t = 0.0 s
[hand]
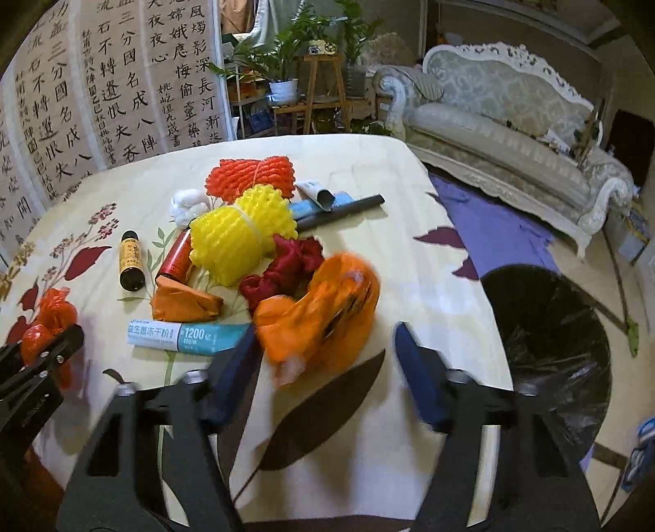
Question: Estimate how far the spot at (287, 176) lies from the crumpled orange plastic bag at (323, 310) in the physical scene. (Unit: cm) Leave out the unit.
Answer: 14.3

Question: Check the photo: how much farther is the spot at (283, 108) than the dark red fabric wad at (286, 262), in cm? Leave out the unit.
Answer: 95.6

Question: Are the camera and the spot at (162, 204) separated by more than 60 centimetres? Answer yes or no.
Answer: No

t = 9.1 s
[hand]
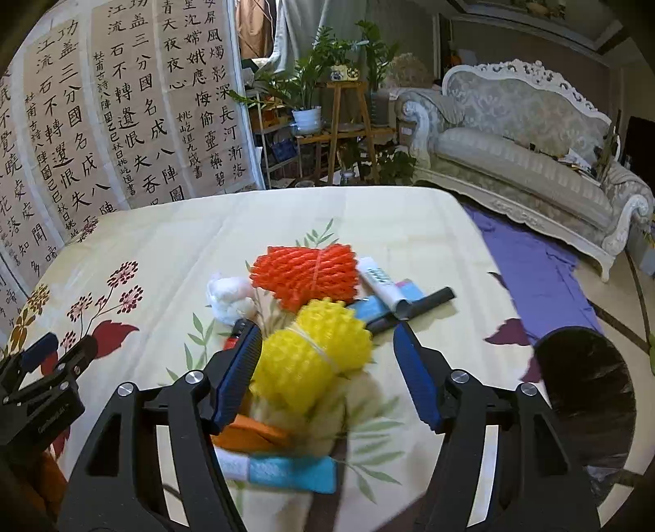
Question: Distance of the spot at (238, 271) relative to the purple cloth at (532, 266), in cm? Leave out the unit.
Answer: 139.7

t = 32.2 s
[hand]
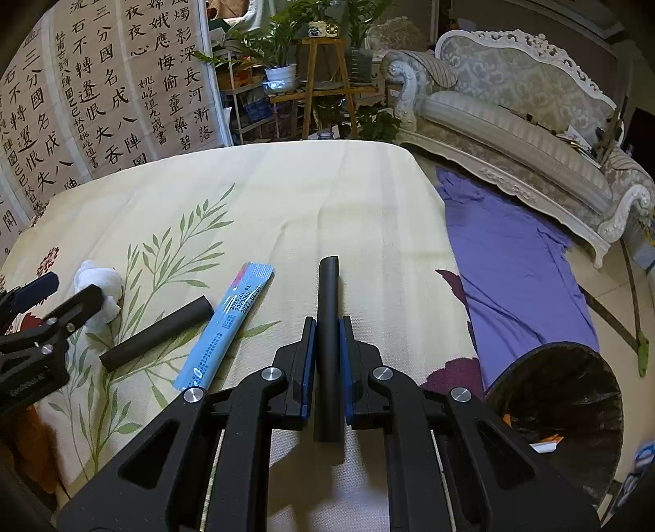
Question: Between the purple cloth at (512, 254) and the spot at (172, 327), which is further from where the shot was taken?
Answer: purple cloth at (512, 254)

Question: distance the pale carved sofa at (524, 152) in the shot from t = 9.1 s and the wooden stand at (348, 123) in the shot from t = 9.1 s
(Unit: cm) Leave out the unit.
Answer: 106.5

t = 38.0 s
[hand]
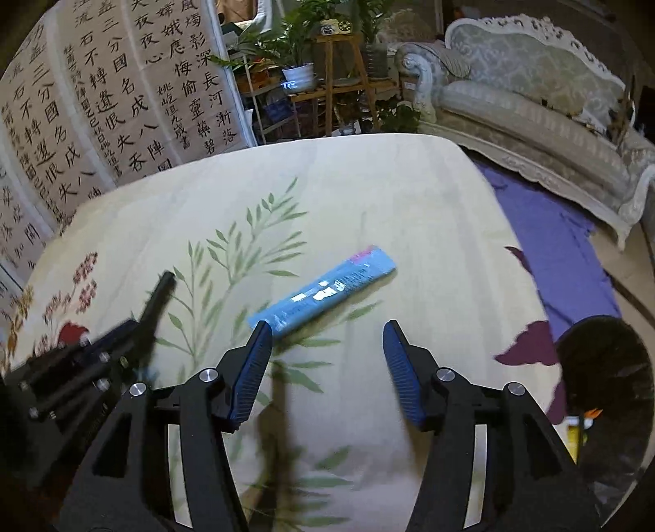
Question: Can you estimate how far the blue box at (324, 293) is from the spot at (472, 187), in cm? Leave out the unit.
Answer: 16.1

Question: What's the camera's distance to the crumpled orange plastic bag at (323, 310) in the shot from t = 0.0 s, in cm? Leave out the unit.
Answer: 10.9

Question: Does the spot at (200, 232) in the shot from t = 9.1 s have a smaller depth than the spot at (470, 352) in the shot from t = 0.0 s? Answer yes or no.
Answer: No

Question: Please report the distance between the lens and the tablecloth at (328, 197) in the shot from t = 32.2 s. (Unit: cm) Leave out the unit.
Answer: 19.5

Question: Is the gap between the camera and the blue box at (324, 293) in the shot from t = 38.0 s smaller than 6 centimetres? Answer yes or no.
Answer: No

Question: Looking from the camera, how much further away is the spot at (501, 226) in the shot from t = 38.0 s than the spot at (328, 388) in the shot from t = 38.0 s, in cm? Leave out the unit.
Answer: 4.5

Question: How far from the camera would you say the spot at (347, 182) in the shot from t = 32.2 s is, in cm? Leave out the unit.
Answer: 20.8

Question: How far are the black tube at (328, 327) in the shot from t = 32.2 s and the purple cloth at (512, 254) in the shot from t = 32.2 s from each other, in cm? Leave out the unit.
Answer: 117.6

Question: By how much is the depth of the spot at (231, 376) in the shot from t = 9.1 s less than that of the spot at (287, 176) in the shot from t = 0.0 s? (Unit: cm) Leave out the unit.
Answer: 13.3

